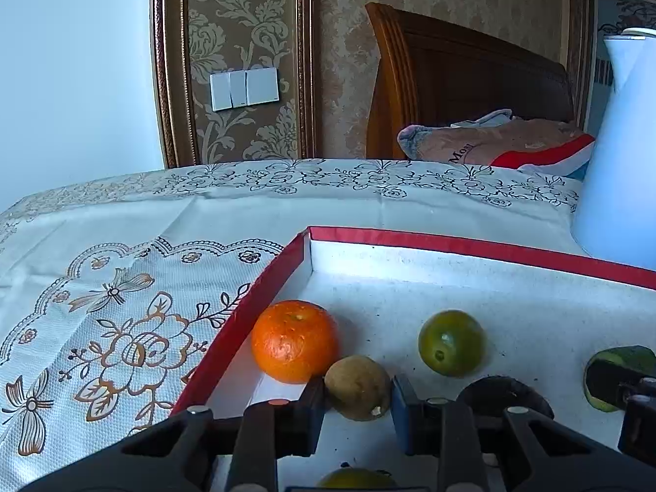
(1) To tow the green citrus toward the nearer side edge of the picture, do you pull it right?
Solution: yes
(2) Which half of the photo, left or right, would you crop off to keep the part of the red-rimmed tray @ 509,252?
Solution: left
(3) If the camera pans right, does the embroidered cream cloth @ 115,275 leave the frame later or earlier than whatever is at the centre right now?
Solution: earlier
